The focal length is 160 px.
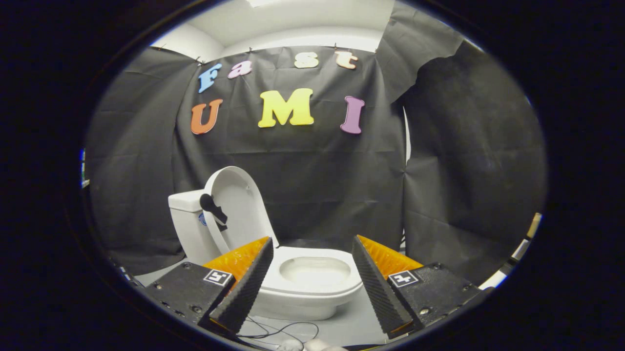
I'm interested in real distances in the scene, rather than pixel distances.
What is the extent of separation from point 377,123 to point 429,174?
1.835ft

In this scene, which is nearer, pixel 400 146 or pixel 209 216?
pixel 209 216

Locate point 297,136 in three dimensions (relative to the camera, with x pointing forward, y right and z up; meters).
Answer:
(1.065, -0.139, 0.335)

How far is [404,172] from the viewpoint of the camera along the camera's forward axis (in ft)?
3.179

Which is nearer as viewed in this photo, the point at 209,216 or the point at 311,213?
the point at 209,216

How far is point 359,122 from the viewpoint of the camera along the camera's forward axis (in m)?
1.059

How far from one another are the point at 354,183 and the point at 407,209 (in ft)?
1.463

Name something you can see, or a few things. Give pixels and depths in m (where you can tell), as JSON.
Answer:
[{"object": "thin cable", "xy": [278, 331]}, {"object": "bowl", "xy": [315, 275], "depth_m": 0.503}, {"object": "dark handle", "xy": [212, 207]}, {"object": "tank", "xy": [187, 224], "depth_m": 0.291}]

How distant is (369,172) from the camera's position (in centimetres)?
108.4

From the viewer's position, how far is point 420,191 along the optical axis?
2.704 ft

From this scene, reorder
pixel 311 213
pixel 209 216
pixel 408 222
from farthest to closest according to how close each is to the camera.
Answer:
pixel 311 213 → pixel 408 222 → pixel 209 216

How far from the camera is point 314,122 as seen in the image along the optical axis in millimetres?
1052

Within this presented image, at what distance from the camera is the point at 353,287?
1.189 ft

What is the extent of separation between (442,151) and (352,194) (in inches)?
27.75

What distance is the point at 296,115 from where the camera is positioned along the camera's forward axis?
3.390ft

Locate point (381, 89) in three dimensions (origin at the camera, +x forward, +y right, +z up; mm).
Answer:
(961, 504, 793)

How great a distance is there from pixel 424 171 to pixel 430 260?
0.629 meters

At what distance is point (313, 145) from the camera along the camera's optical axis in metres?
1.073
